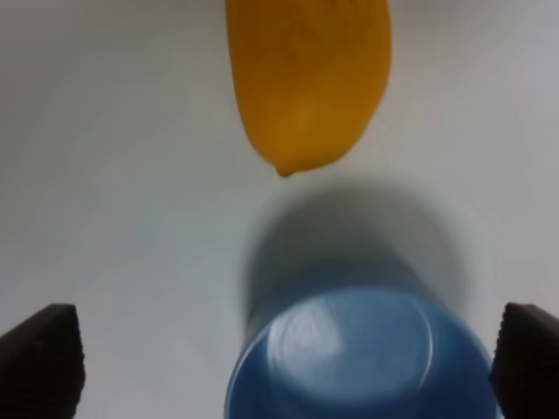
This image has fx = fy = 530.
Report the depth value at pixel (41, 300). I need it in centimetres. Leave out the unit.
26.9
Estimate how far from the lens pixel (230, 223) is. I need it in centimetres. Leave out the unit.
26.5
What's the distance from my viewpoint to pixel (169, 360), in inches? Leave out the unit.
10.9
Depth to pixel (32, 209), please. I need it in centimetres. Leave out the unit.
26.1
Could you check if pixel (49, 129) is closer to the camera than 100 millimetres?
nope
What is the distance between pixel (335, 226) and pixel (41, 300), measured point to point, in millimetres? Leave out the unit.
152
